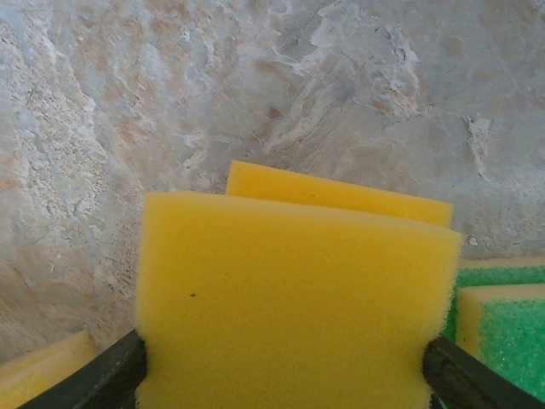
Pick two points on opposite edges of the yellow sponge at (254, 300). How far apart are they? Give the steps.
Actual size ~ 7.5 cm
Opposite edges: (136, 300), (448, 300)
Apparent size = 448 - 136 = 312 px
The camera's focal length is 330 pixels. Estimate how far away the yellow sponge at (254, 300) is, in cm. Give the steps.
Distance = focal length * actual size / apparent size = 330 * 7.5 / 312 = 7.9 cm
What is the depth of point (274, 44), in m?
0.123
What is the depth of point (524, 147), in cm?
12.7
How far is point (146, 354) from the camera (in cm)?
7.9
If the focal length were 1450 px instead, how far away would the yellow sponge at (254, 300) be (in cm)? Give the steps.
Distance = focal length * actual size / apparent size = 1450 * 7.5 / 312 = 34.9 cm
